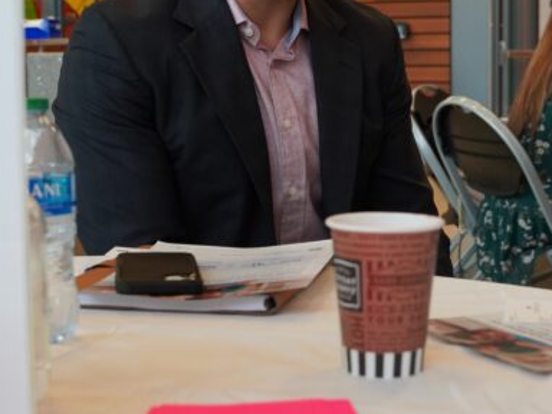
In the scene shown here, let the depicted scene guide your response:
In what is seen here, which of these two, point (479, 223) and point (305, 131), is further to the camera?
point (479, 223)

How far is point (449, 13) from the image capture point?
492 inches

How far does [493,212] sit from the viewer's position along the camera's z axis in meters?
4.15

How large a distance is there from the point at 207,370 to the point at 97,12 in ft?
4.24

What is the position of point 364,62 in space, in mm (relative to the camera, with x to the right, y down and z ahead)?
(180, -295, 2381)

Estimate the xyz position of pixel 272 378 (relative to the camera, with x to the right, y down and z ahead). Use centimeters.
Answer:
(0, 15, 104)

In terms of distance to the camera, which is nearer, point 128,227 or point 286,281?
point 286,281

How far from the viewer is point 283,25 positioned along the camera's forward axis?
2.40 metres

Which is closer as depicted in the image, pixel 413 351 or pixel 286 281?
pixel 413 351

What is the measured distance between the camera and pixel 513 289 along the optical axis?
142 centimetres

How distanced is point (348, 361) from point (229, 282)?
0.37 m

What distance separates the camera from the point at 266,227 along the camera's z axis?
7.23 feet

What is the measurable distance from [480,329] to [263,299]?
9.7 inches

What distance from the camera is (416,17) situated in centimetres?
1263

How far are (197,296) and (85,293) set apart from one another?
0.42 ft

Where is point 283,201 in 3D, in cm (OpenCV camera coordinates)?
(2, -1, 228)

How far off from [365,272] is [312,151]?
1.33 m

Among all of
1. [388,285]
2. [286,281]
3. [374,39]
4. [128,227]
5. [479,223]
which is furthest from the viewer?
[479,223]

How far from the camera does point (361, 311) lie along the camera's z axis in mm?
1008

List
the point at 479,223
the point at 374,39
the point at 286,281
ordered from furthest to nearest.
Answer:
the point at 479,223 > the point at 374,39 > the point at 286,281

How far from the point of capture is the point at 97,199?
6.85ft

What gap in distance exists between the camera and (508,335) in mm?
1174

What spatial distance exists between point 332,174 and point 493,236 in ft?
6.68
